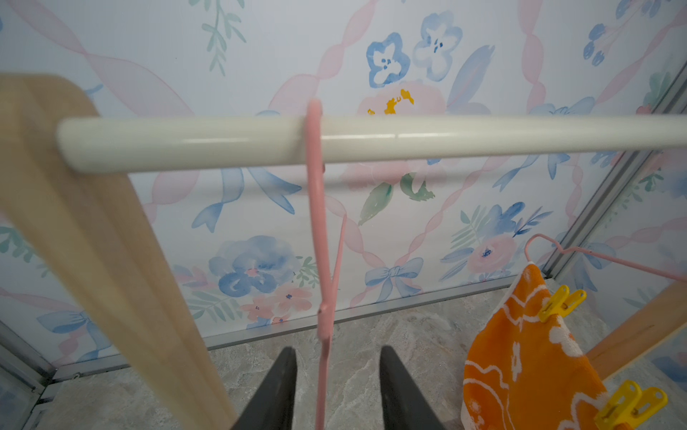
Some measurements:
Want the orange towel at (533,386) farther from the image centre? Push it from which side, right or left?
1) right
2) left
2
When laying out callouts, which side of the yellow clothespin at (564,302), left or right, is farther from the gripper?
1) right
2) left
1
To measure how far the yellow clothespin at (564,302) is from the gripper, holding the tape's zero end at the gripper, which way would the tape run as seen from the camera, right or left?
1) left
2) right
2
